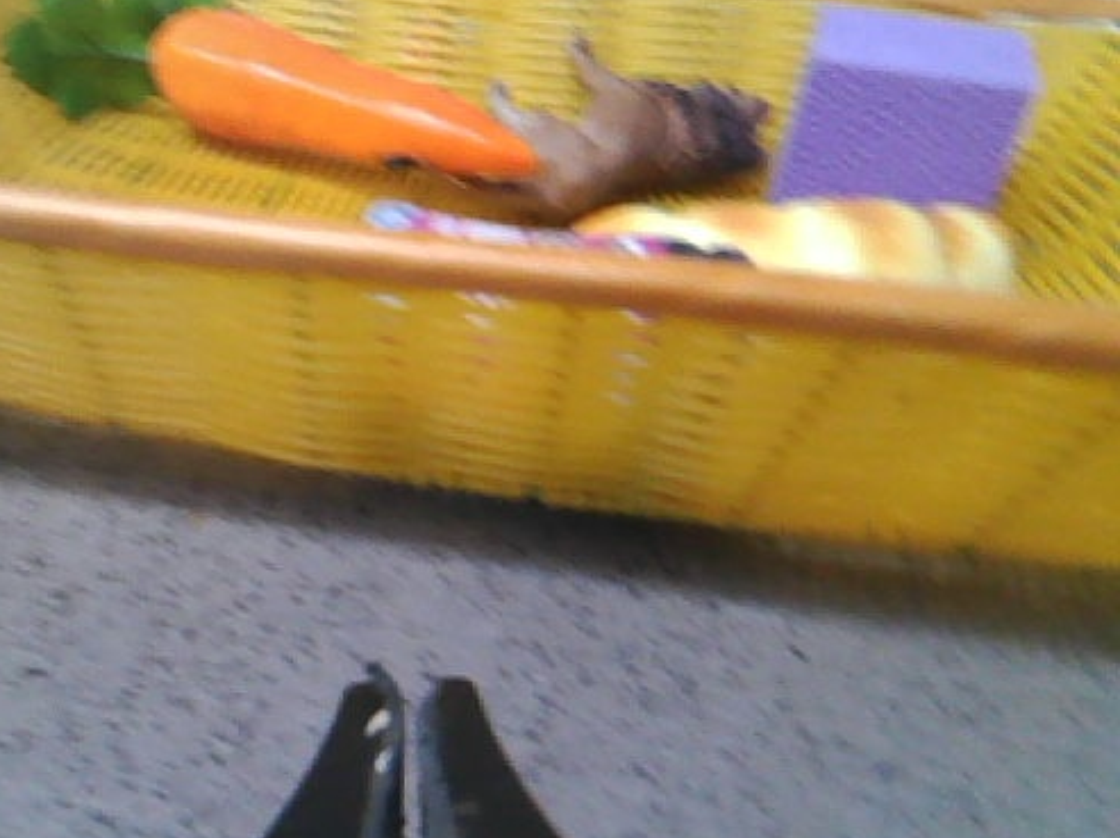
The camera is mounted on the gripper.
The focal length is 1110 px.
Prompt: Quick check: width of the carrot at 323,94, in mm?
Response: 32mm or so.

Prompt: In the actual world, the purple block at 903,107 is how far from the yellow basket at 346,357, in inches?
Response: Roughly 8.5in in a straight line.

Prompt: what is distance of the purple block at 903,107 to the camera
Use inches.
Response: It's 12.7in away.

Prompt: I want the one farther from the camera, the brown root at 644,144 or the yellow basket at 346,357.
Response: The brown root lies farther out.

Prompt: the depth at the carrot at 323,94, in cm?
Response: 35.9cm from the camera.

